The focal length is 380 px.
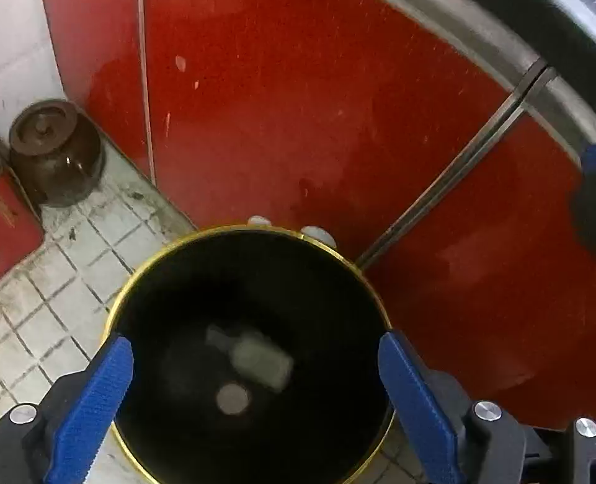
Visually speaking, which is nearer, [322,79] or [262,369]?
[322,79]

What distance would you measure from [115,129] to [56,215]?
0.278m

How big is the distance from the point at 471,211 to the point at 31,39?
87.5 cm

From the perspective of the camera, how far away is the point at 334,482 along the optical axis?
26.5 cm

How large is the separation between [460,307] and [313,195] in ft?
0.642

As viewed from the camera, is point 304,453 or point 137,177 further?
point 137,177

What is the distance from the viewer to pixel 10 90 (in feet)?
2.081

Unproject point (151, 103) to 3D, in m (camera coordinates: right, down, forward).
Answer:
(-0.215, -0.209, 0.515)

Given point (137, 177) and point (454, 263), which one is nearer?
point (454, 263)

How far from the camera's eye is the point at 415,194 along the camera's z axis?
31.1 cm

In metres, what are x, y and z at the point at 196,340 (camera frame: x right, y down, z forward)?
(-0.125, 0.125, 0.456)

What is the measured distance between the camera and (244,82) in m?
0.357

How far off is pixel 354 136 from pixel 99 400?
0.284 m

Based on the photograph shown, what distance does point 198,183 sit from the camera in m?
0.584

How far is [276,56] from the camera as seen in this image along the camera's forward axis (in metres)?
0.305

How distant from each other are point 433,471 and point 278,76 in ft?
1.064

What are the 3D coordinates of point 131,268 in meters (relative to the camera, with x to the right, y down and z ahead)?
(-0.362, 0.060, 0.779)

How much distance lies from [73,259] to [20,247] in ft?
0.424

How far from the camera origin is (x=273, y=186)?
44.8cm

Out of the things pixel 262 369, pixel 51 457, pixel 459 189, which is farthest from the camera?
pixel 262 369

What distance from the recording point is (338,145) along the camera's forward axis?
1.096ft

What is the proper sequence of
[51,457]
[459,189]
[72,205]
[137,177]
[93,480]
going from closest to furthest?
[51,457] < [459,189] < [93,480] < [72,205] < [137,177]

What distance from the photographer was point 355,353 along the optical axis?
0.373 m
